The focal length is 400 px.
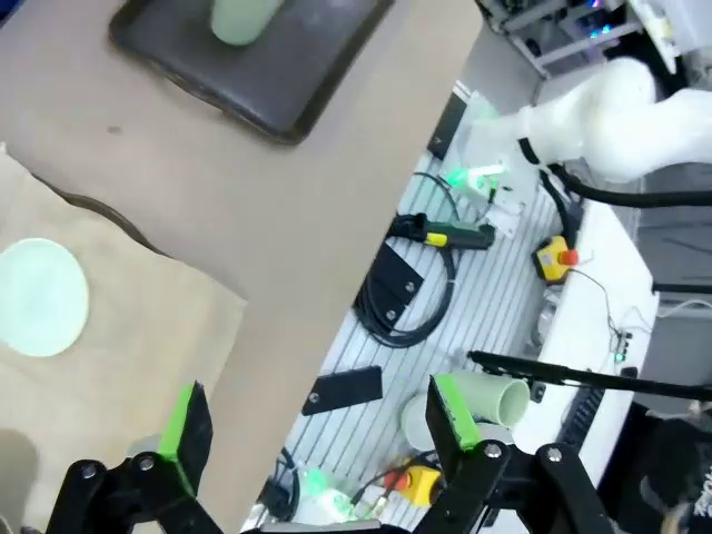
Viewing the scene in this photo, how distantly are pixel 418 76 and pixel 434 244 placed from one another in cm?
29.6

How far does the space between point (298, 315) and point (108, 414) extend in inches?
10.11

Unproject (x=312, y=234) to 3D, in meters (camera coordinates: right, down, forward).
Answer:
(-0.044, -0.051, 0.492)

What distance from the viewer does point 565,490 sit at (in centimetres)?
7.7

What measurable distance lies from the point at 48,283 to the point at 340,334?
462mm

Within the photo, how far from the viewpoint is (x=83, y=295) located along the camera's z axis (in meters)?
0.326

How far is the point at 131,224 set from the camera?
1.220 feet

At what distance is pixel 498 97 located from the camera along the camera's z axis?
188.8 cm

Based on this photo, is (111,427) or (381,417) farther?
(381,417)

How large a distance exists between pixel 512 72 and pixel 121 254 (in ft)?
7.358

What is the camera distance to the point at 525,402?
2.165 feet

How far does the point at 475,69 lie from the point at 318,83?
1701 mm

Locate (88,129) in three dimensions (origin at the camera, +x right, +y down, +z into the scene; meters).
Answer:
(-0.290, -0.163, 0.366)

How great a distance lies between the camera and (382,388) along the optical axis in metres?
0.691

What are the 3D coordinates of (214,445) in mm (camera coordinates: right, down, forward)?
(-161, 204, 439)

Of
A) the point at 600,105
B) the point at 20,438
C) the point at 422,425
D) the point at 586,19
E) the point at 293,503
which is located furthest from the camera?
the point at 586,19

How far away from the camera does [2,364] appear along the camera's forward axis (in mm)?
321

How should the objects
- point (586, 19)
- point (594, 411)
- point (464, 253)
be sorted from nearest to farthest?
point (464, 253) < point (594, 411) < point (586, 19)

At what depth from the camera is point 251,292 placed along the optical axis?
1.510ft

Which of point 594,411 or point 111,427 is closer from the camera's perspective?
point 111,427

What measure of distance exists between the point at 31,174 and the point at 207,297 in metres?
0.243

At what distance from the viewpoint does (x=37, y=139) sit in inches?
13.29

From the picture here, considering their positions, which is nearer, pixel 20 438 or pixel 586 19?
pixel 20 438
